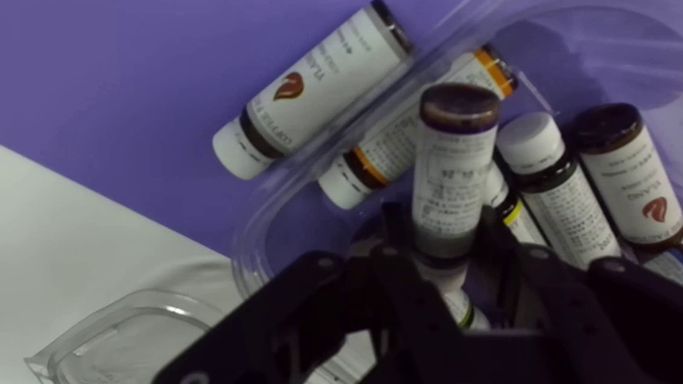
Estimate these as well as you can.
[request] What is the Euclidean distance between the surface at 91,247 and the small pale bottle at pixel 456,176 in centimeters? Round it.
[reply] About 17cm
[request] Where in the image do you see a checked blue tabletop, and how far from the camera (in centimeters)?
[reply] Checked blue tabletop not visible
